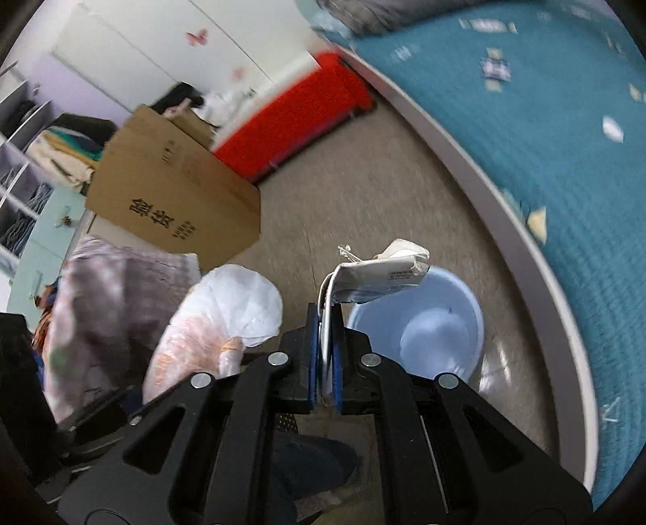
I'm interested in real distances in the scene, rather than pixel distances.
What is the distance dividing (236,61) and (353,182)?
3.198ft

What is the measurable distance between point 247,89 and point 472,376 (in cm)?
164.7

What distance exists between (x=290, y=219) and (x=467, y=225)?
0.74 meters

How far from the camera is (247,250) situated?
1.20 meters

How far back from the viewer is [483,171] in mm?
269

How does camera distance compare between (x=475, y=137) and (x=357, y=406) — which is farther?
(x=475, y=137)

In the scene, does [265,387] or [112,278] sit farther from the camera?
[112,278]

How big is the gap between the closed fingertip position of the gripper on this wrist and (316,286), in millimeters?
752

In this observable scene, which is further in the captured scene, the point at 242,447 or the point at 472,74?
the point at 472,74

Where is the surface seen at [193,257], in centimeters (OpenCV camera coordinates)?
(-34.0, 2.1, 58.2)

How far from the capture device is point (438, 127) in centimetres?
35.1

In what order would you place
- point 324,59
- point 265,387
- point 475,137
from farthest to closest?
1. point 324,59
2. point 475,137
3. point 265,387

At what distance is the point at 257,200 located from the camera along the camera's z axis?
1291 millimetres

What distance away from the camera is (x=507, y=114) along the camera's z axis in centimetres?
24.9

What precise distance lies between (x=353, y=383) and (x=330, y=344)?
0.02 metres

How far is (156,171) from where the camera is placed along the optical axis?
0.76m

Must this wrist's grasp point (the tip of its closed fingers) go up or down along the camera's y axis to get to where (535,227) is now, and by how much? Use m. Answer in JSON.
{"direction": "up", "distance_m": 0.059}

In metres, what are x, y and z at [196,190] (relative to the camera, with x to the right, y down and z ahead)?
(-0.528, -0.241, 0.914)

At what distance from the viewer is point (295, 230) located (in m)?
1.06

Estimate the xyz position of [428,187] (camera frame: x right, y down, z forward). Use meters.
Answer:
(0.354, -0.208, 0.778)

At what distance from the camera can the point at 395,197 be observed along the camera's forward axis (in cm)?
84.0

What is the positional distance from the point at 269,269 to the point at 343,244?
0.36 m

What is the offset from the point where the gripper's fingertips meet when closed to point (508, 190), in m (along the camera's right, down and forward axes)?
(0.215, -0.106, 0.101)

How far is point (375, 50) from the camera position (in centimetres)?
53.8

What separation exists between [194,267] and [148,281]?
29.1 cm

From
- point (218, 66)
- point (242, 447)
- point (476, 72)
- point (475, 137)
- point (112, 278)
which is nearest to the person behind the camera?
point (242, 447)

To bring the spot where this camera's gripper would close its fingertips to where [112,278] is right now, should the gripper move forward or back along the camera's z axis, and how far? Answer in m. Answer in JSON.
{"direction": "forward", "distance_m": 0.083}
